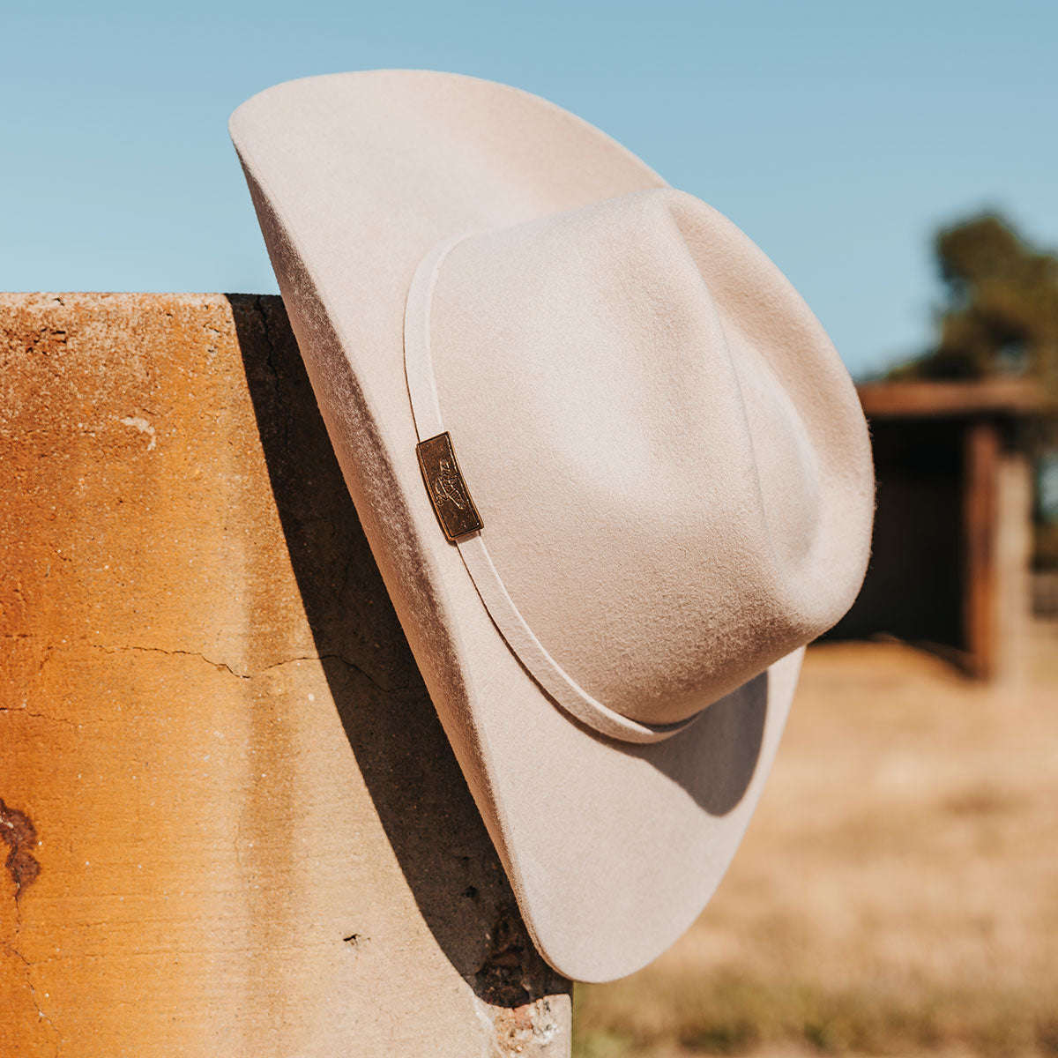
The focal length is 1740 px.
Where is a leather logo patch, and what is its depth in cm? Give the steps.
Pixel: (446, 487)
Opposite edges: (429, 438), (465, 535)
Span in pixels = √((465 − 429)² + (535 − 438)²) = 103 px
Real span ≈ 4.0 cm
Distance from the camera = focal length × real span ÷ span in pixels = 1740 × 4.0 ÷ 103 = 67.6 cm
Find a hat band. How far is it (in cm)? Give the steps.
Pixel: (472, 528)
Opposite edges: (413, 279), (607, 735)
Span in pixels = √((607 − 413)² + (735 − 279)²) = 496 px
Real span ≈ 19.7 cm
Distance from the camera = focal length × real span ÷ span in pixels = 1740 × 19.7 ÷ 496 = 69.1 cm
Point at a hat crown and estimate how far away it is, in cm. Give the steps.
Pixel: (652, 446)
Opposite edges: (555, 218), (750, 675)
Span in pixels = √((750 − 555)² + (675 − 218)²) = 497 px
Real span ≈ 19.7 cm
Distance from the camera = focal length × real span ÷ span in pixels = 1740 × 19.7 ÷ 497 = 69.0 cm
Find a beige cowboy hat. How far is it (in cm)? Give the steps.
Pixel: (567, 471)
Opposite edges: (421, 70), (713, 883)
Span in pixels = √((713 − 421)² + (883 − 70)²) = 864 px
Real span ≈ 34.6 cm
Distance from the camera = focal length × real span ÷ span in pixels = 1740 × 34.6 ÷ 864 = 69.7 cm
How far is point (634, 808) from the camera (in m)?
0.757
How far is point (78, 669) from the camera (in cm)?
73.8
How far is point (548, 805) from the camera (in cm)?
70.1
